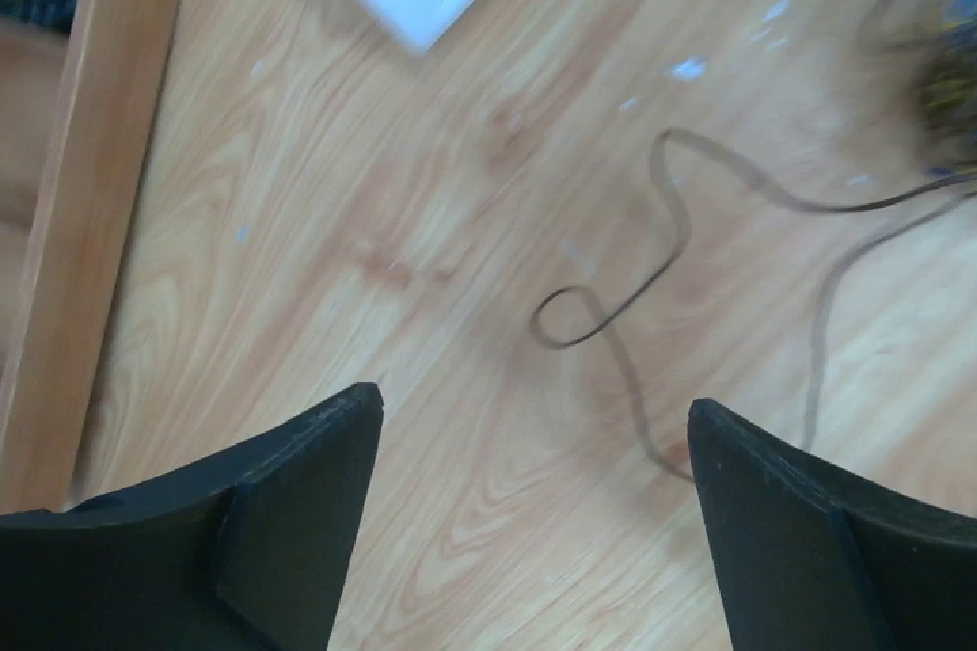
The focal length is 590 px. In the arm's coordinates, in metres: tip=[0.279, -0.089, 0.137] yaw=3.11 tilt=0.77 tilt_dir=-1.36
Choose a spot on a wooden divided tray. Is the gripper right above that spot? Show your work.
Wooden divided tray: at (15, 385)
Where the gripper would land: (599, 336)
Offset right in the picture ≈ -0.257 m
Offset up in the picture ≈ -0.025 m
Picture right, in the arm's axes = (cos(yaw), sin(yaw)) = (cos(3.11), sin(3.11)) = (-1.000, 0.032)
Picture up, in the arm's axes = (-sin(yaw), cos(yaw)) = (-0.032, -1.000)
Move = offset right × picture right + offset up × picture up = -0.257 × (-1.000, 0.032) + (-0.025) × (-0.032, -1.000) = (0.258, 0.017) m
New position = tip + move = (0.279, -0.089) + (0.258, 0.017) = (0.537, -0.072) m
Length of the move = √(0.258² + 0.017²) = 0.259 m
Lined up (within 0.02 m)? 0.259 ≥ 0.02, so no
